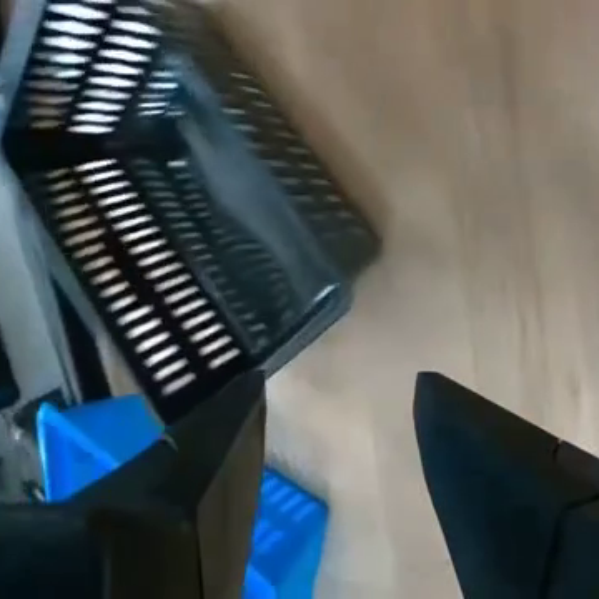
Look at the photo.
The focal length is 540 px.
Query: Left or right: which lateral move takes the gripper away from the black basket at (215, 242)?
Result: right
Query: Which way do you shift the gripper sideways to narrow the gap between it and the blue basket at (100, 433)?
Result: left
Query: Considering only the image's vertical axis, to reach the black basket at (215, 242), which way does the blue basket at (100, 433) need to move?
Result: up
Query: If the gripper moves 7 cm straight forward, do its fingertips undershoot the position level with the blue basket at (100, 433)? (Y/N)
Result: Y
